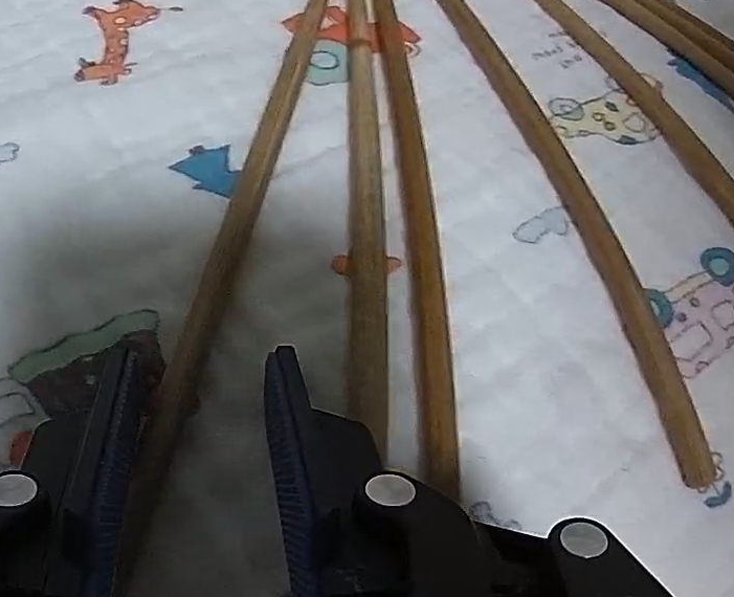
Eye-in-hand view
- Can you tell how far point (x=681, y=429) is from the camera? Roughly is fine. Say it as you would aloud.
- Fourteen centimetres.
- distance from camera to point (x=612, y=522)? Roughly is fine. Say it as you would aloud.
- Thirteen centimetres.
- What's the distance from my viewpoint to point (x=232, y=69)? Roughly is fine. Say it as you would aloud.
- Seventeen centimetres.
